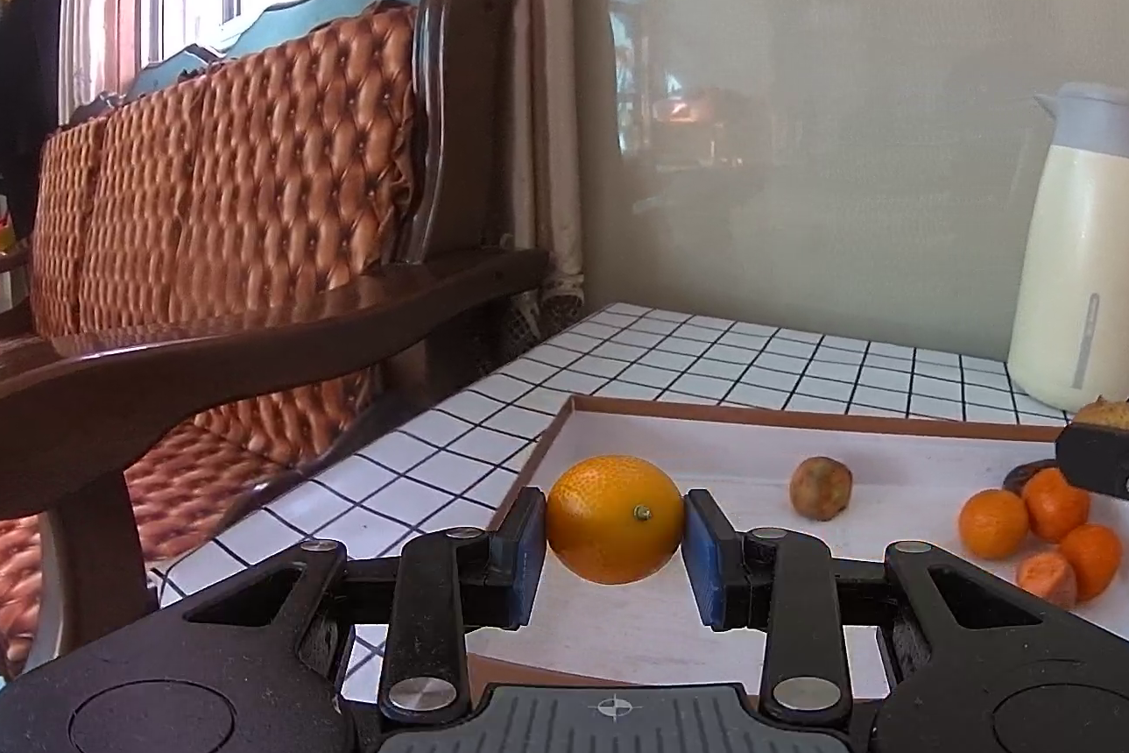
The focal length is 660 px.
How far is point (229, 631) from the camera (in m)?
0.06
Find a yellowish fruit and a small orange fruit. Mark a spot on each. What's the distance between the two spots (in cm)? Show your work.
Yellowish fruit: pixel (1124, 415), depth ≈ 14.4 cm
Small orange fruit: pixel (613, 510), depth ≈ 14.0 cm
Offset in the image plane ≈ 14.6 cm
Depth offset = 14.4 - 14.0 = 0.4 cm
Straight-line distance = √(offset in the image plane² + depth offset²) = √(14.6² + 0.4²) = 14.6 cm
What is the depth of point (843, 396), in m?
0.51
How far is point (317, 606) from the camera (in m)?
0.07
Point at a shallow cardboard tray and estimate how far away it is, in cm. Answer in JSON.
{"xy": [914, 471], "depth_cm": 36.7}
